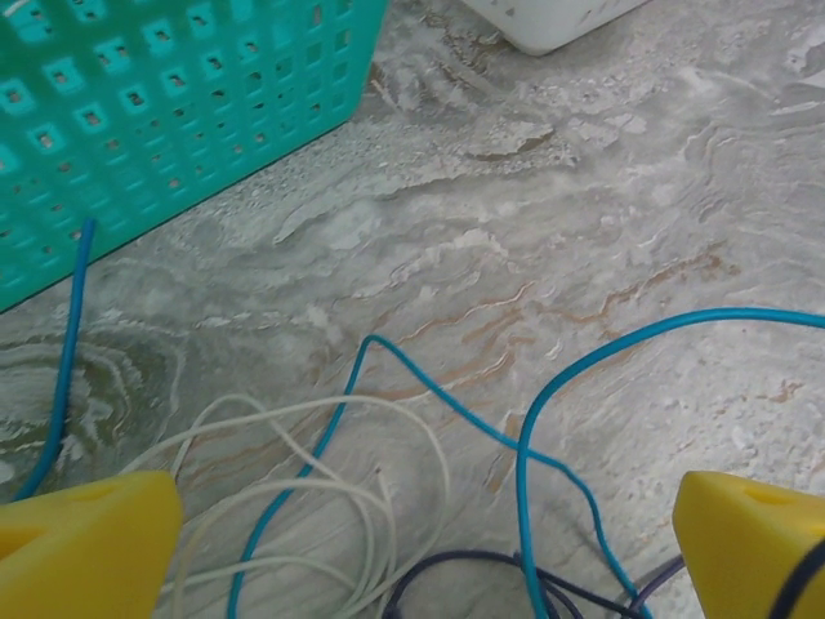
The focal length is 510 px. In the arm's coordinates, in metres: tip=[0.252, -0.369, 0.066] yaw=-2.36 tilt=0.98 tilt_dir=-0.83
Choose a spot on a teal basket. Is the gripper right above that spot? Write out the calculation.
Teal basket: pixel (142, 106)
Where the gripper would land: (417, 532)
Offset right in the image ≈ -0.070 m
Offset up in the image ≈ 0.090 m
Image right, in the arm's axes = (cos(yaw), sin(yaw)) = (cos(-2.36), sin(-2.36)) = (-0.710, -0.704)
Image up, in the arm's axes = (-sin(yaw), cos(yaw)) = (0.704, -0.710)
Move = offset right × image right + offset up × image up = -0.070 × (-0.710, -0.704) + 0.090 × (0.704, -0.710) = (0.113, -0.015) m
Goal = tip + move = (0.252, -0.369) + (0.113, -0.015) = (0.365, -0.384) m
Distance to move = √(0.113² + (-0.015)²) = 0.114 m
Lined up (within 0.02 m)? 0.114 ≥ 0.02, so no
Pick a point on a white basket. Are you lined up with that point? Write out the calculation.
White basket: pixel (536, 26)
Where the gripper would land: (417, 532)
Offset right in the image ≈ 0.047 m
Offset up in the image ≈ 0.187 m
Image right, in the arm's axes = (cos(yaw), sin(yaw)) = (cos(-2.36), sin(-2.36)) = (-0.710, -0.704)
Image up, in the arm's axes = (-sin(yaw), cos(yaw)) = (0.704, -0.710)
Move = offset right × image right + offset up × image up = 0.047 × (-0.710, -0.704) + 0.187 × (0.704, -0.710) = (0.098, -0.166) m
Goal = tip + move = (0.252, -0.369) + (0.098, -0.166) = (0.350, -0.535) m
Distance to move = √(0.098² + (-0.166)²) = 0.193 m
Lined up (within 0.02 m)? 0.193 ≥ 0.02, so no
